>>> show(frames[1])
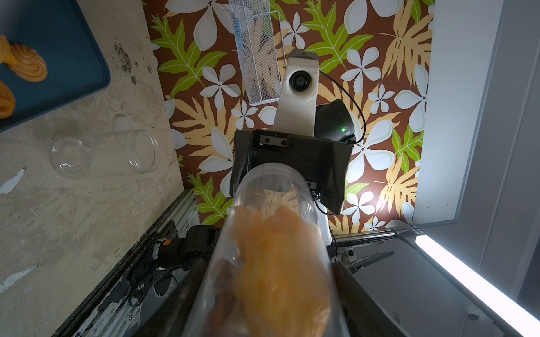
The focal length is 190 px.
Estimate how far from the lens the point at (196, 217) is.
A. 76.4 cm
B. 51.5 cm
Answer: A.
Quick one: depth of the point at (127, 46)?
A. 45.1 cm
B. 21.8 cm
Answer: A.
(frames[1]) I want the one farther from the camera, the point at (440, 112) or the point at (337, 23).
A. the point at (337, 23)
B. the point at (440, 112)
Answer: B.
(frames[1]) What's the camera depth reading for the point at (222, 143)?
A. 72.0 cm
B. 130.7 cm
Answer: A.
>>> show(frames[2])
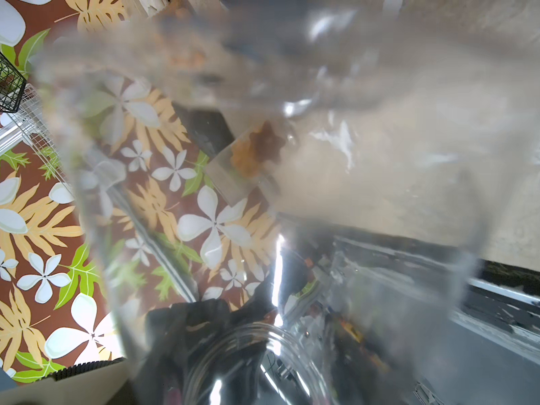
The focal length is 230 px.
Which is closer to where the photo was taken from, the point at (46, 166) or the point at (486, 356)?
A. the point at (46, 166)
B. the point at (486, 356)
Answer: B.
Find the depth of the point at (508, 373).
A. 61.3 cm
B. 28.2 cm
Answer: B.
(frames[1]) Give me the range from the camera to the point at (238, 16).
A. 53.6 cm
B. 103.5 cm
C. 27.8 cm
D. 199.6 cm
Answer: A.
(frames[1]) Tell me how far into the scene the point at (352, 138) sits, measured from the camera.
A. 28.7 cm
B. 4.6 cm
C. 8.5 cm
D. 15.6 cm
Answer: A.
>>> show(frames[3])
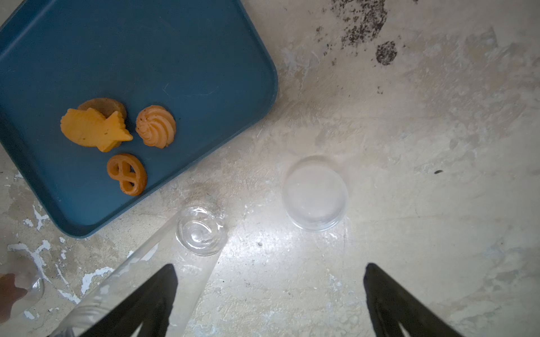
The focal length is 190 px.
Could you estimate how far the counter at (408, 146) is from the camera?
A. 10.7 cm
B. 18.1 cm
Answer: B.
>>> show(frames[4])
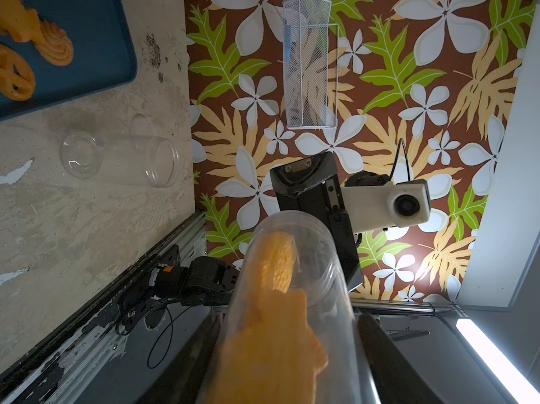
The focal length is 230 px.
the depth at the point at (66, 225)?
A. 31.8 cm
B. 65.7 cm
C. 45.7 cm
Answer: A.
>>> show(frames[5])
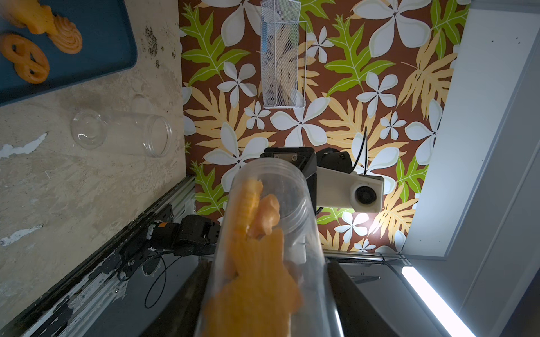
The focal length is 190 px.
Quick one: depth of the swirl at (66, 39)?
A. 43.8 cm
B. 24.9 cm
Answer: B.
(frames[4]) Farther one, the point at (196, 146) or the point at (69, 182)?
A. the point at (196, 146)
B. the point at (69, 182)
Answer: A.
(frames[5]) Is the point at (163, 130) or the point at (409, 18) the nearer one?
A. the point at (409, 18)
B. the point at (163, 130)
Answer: B.
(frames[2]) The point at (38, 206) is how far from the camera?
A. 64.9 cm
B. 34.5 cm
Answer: A.
